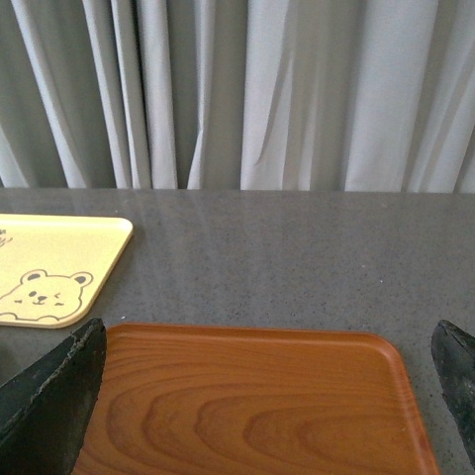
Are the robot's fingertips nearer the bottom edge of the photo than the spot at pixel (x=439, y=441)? no
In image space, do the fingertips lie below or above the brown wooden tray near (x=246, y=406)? above
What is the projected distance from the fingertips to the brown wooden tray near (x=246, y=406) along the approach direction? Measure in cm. roughly 15.0 centimetres
